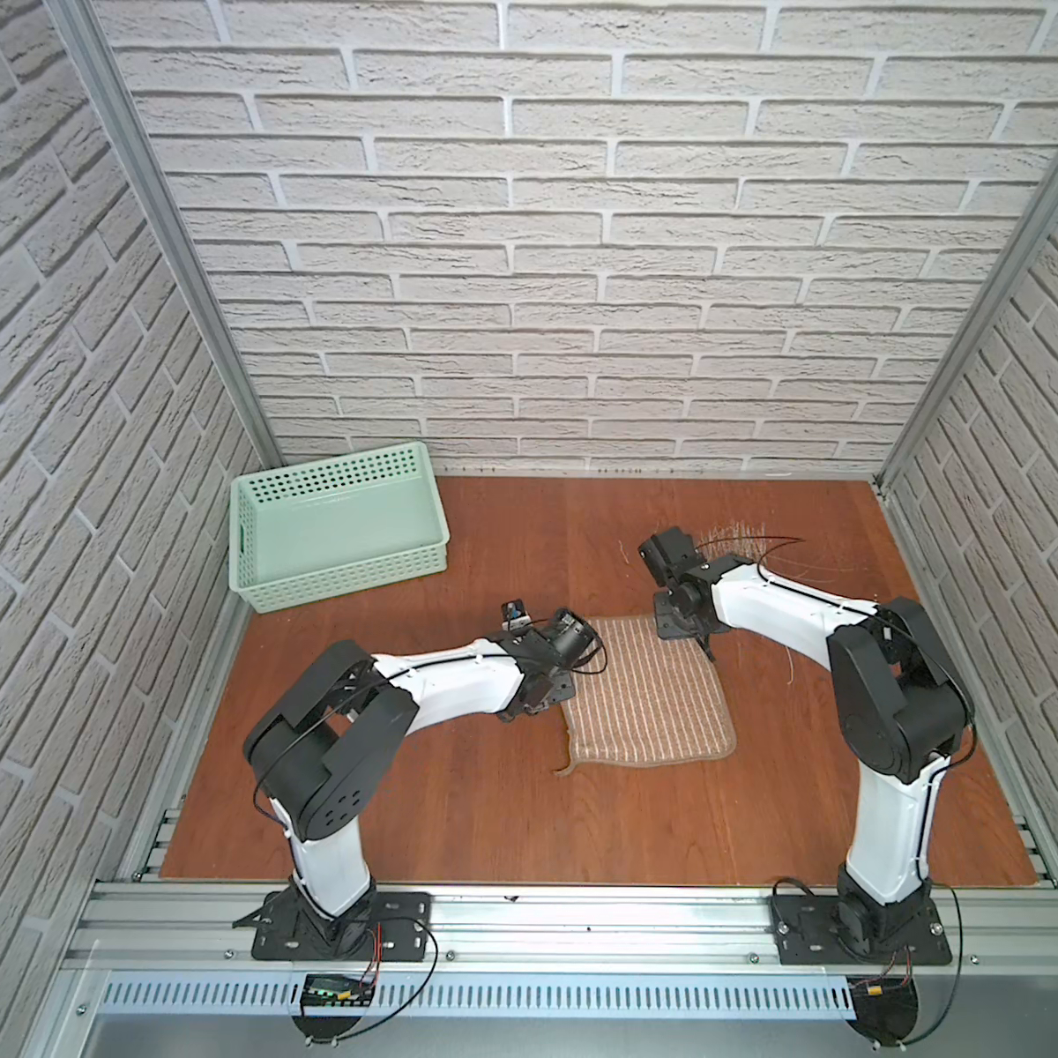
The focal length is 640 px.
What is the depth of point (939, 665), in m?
0.540
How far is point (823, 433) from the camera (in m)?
1.201
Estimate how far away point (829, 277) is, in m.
0.966
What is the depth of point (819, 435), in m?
1.203
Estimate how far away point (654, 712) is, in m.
0.930
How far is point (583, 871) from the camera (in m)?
0.799
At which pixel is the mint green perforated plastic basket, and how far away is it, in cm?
(363, 520), 117.9 cm
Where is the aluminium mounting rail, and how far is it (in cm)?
(609, 943), 75.4 cm
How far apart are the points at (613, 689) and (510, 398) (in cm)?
53.6
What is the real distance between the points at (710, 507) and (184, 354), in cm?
90.6
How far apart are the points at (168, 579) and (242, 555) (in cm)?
13.2
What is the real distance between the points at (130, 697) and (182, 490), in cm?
30.2
